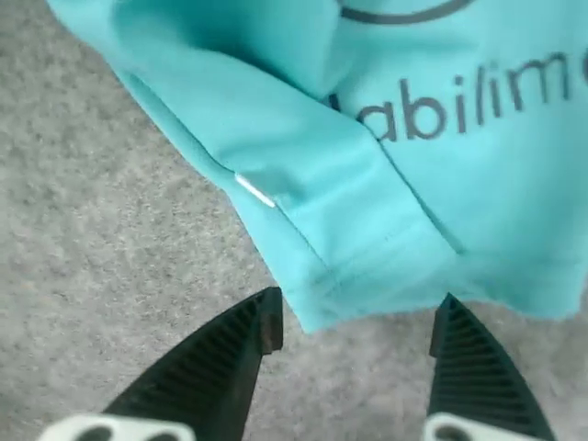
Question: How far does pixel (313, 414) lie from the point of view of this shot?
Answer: About 20.1 centimetres.

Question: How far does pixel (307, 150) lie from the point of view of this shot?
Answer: About 13.5 centimetres.

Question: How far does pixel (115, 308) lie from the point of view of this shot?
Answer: About 17.6 centimetres.

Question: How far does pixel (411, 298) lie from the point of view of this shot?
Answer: About 16.3 centimetres.

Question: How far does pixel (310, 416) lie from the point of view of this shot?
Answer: About 20.2 centimetres.

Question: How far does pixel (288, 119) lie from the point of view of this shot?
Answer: About 12.5 centimetres.

